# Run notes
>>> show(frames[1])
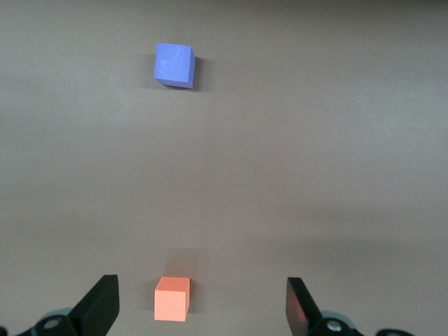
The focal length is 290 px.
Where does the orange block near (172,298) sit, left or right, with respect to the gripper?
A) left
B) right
A
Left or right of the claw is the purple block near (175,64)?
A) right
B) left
B
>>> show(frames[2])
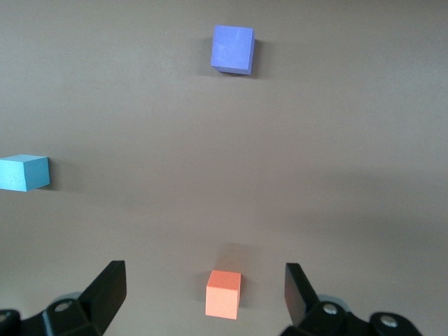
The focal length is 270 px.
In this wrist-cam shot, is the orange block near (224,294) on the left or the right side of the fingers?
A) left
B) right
B
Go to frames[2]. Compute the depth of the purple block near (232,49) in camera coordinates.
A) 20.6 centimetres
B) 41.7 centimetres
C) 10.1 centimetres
B
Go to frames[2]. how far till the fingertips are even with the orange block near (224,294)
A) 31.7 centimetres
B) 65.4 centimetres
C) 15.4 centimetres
A
